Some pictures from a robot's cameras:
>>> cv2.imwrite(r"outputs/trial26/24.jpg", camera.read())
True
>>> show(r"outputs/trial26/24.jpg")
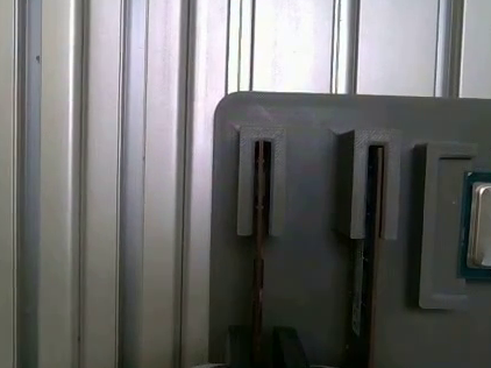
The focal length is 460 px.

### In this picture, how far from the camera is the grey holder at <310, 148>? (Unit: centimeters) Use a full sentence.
The estimated depth of the grey holder at <310, 148> from the camera is 16.7 centimetres.

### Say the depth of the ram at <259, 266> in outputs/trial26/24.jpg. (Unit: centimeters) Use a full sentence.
Measured from the camera, the ram at <259, 266> in outputs/trial26/24.jpg is 15.8 centimetres away.

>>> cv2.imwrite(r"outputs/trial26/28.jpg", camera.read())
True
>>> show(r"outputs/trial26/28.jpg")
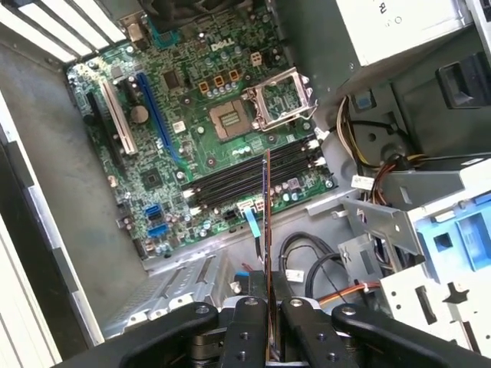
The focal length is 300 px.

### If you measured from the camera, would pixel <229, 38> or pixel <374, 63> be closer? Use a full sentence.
Out of pixel <229, 38> and pixel <374, 63>, closest to the camera is pixel <374, 63>.

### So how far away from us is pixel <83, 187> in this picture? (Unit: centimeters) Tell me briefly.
The range from the camera to pixel <83, 187> is 30.4 centimetres.

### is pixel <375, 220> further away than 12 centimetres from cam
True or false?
True.

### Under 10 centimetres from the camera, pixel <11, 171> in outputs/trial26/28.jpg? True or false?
False.

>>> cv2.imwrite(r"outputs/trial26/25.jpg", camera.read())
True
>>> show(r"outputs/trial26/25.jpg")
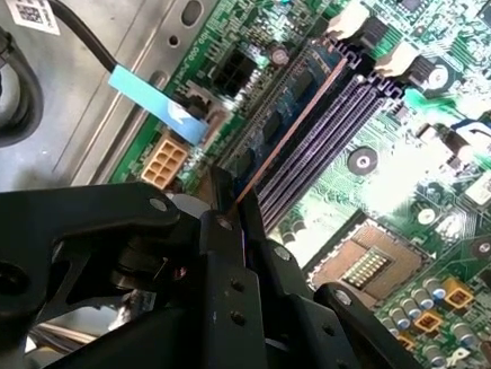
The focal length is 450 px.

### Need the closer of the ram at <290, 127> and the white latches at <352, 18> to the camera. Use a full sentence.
In the comparison between the ram at <290, 127> and the white latches at <352, 18>, the closer to the camera is the white latches.

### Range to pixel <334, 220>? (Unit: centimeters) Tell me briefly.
The distance from the camera to pixel <334, 220> is 19.5 centimetres.

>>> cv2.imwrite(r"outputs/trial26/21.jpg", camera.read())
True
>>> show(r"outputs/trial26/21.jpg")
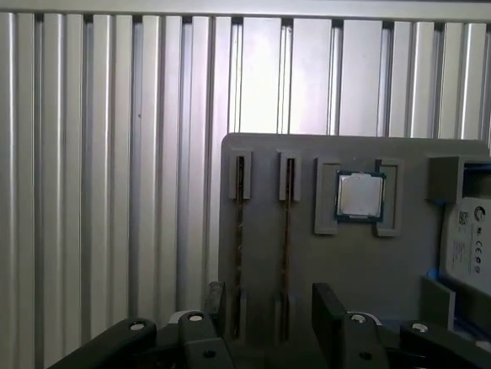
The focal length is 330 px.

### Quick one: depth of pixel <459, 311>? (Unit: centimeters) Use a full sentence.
As far as I can tell, pixel <459, 311> is 22.7 centimetres from the camera.

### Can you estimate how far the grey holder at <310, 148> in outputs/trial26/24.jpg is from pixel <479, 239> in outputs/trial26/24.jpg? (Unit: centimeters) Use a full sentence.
A straight line from pixel <479, 239> in outputs/trial26/24.jpg to the grey holder at <310, 148> in outputs/trial26/24.jpg would be 6.5 centimetres long.

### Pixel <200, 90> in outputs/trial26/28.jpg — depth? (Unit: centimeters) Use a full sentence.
The camera sees pixel <200, 90> in outputs/trial26/28.jpg at a depth of 34.9 centimetres.

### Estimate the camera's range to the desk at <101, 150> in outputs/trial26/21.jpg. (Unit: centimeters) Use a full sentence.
Along the camera's viewing axis, the desk at <101, 150> in outputs/trial26/21.jpg is 26.8 centimetres out.

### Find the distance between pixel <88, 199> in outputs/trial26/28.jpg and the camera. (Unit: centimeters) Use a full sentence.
Relative to the camera, pixel <88, 199> in outputs/trial26/28.jpg sits at a depth of 30.5 centimetres.

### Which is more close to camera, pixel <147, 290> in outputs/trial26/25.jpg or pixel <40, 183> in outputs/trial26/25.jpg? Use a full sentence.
In the comparison between pixel <147, 290> in outputs/trial26/25.jpg and pixel <40, 183> in outputs/trial26/25.jpg, the closer to the camera is pixel <147, 290> in outputs/trial26/25.jpg.

